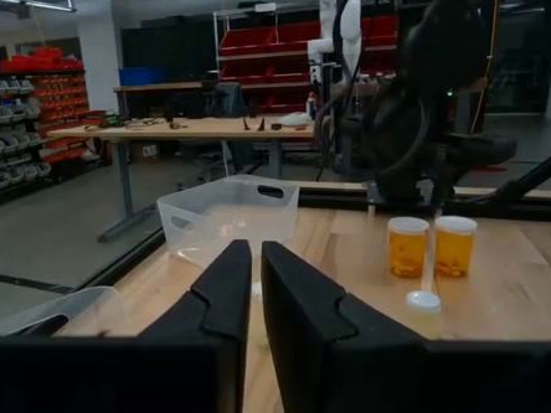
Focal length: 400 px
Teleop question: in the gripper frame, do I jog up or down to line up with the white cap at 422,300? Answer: down
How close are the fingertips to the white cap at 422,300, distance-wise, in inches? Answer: 16.3 in
